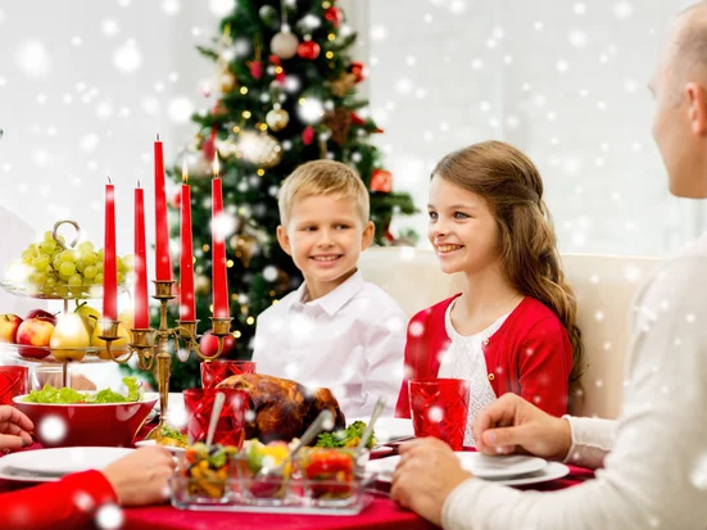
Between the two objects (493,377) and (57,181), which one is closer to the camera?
(493,377)

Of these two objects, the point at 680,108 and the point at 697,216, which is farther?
the point at 697,216

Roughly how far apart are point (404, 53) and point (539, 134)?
3.09ft

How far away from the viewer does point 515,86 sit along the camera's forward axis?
4.96 metres

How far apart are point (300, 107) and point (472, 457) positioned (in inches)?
112

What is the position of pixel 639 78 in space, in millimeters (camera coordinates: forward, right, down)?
(4328, 1278, -831)

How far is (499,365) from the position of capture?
2339 mm

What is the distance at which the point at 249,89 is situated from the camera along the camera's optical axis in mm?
4248

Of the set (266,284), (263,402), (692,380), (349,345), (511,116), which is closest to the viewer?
(692,380)

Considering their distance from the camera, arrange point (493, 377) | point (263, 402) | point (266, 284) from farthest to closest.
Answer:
point (266, 284), point (493, 377), point (263, 402)

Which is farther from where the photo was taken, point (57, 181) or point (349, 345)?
point (57, 181)

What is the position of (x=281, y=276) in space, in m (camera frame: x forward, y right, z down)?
(4.19, -0.31, 0.05)

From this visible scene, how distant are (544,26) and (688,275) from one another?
153 inches

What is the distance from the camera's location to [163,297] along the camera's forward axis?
1.67 metres

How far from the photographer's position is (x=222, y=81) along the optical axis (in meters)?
4.24

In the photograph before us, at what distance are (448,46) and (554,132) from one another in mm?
852

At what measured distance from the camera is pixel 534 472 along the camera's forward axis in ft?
4.76

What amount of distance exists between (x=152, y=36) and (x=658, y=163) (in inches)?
97.9

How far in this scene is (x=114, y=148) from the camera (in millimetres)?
4566

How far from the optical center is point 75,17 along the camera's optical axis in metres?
4.45

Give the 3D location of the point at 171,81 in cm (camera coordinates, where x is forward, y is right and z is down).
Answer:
(487, -91, -92)

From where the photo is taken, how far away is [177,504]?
1.25 meters

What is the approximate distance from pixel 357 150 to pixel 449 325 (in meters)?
1.88
